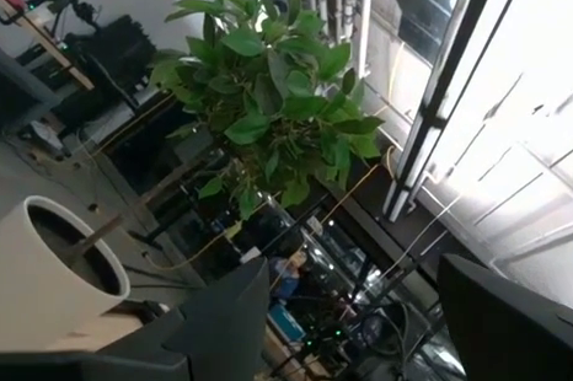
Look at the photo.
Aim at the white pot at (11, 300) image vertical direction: down
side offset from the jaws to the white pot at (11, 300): left: 27.1 cm
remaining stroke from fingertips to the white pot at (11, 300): 19.2 cm
